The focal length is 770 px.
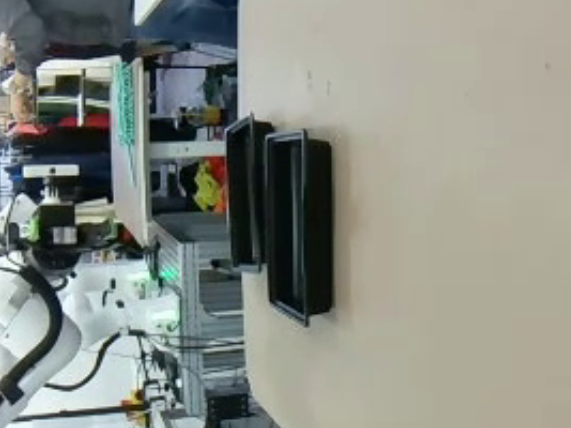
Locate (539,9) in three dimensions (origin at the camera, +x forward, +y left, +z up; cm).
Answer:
(41.2, -14.0, 11.8)

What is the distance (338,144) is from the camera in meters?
0.717

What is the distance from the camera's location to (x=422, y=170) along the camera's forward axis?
1.838 ft

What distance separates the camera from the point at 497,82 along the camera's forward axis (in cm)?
45.9

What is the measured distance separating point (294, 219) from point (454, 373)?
0.927ft

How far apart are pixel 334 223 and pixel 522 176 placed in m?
0.318

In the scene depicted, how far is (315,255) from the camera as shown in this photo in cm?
74.0

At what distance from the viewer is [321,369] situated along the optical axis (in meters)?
0.782

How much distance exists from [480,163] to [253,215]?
19.31 inches

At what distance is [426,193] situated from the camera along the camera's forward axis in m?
0.556

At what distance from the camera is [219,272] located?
119.41 inches

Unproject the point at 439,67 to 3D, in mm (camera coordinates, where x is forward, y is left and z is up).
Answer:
(529, -106, 104)

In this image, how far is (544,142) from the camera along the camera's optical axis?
41.2cm

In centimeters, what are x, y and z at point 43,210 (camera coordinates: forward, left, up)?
(103.3, 33.2, 0.9)

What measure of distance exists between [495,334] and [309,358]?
37.7cm

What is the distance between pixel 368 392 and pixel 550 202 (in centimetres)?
31.5

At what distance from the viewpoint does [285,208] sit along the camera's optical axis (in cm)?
80.5
